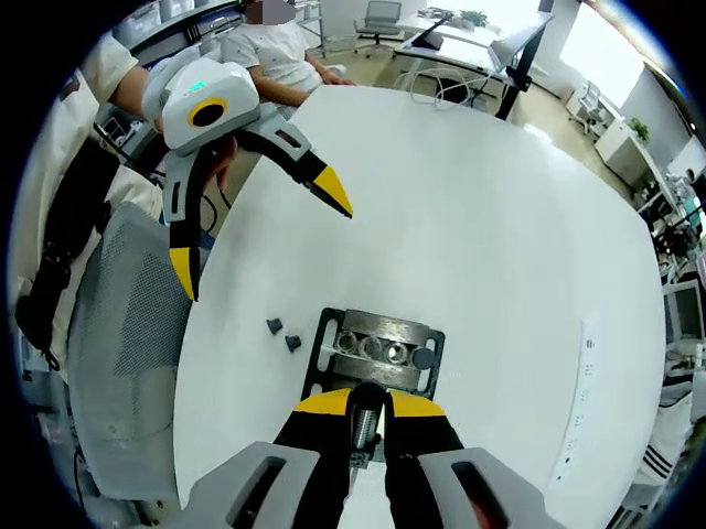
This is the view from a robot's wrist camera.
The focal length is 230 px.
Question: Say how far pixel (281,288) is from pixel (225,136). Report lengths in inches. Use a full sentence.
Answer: The segment joining pixel (281,288) and pixel (225,136) has a length of 7.1 in.

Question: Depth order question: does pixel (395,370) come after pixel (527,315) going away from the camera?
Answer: no

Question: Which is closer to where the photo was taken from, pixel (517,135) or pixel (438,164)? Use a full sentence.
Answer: Of pixel (438,164) and pixel (517,135), the one nearer the lens is pixel (438,164).

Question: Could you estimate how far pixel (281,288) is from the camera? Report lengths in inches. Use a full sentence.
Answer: In camera coordinates, pixel (281,288) has a depth of 10.4 in.

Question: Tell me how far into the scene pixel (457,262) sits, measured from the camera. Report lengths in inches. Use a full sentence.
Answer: The distance between the lens and pixel (457,262) is 10.9 in.

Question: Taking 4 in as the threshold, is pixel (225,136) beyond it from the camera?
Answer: yes

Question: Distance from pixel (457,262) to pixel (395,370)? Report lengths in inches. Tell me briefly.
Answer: Straight-line distance, pixel (395,370) to pixel (457,262): 6.2 in.

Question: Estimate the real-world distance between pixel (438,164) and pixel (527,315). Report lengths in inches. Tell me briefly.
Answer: Straight-line distance, pixel (438,164) to pixel (527,315): 10.3 in.

